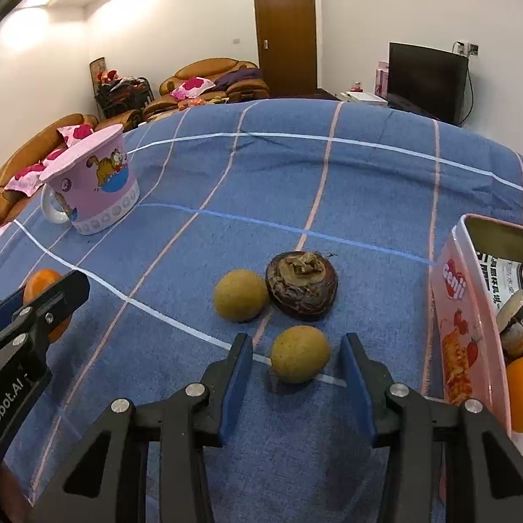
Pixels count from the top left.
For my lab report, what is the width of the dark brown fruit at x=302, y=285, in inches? 1.5in
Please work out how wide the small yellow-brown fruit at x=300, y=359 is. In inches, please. 1.0in
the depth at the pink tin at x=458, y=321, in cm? 10.6cm
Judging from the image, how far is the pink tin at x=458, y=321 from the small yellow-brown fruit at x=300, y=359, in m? 0.078m
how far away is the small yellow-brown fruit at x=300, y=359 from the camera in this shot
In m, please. 0.104m
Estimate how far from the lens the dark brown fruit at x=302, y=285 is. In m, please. 0.127m
